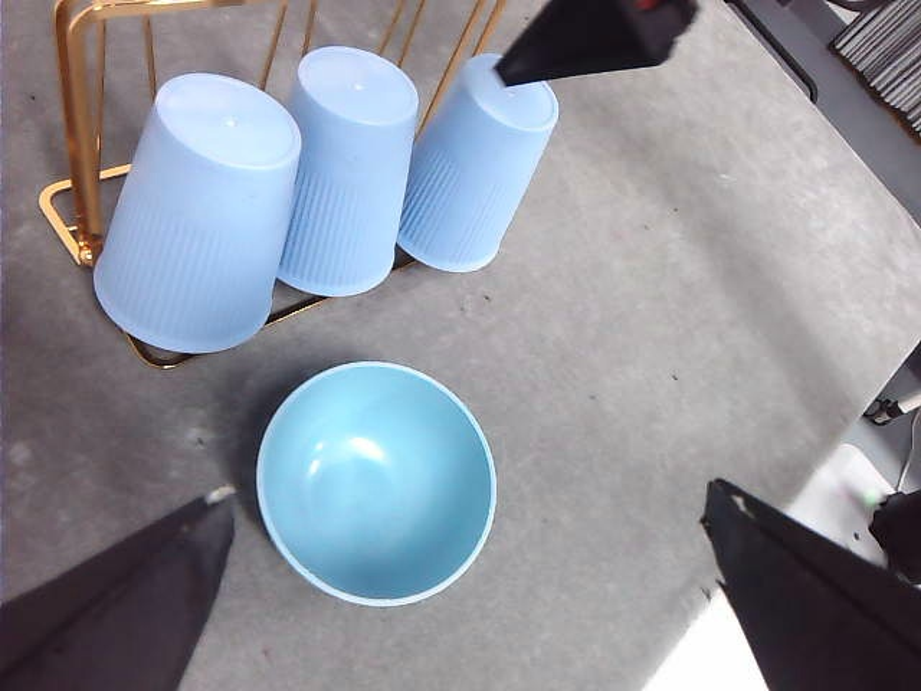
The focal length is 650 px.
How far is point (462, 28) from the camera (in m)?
0.62
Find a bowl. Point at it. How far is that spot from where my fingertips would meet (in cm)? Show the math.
Where the fingertips would meet: pixel (476, 503), depth ≈ 12.3 cm
Bowl: pixel (376, 471), depth ≈ 36.9 cm
Forward = object depth - fingertip depth = 36.9 - 12.3 = 24.6 cm
Right of the fingertips ≈ -5.5 cm
Down from the fingertips ≈ 4.1 cm
Total distance = sqrt(forward^2 + right^2 + down^2) = sqrt(24.6^2 + (-5.5)^2 + 4.1^2) = 25.5 cm
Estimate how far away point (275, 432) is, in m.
0.31
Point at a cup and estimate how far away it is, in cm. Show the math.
Pixel: (183, 277)
Opposite edges: (163, 347), (250, 84)
Span in pixels = sqrt((250 - 163)^2 + (347 - 84)^2) = 277 px
Physical span ≈ 12.8 cm
Depth = focal length * physical span / span in pixels = 650 * 12.8 / 277 = 30.0 cm
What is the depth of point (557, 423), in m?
0.45
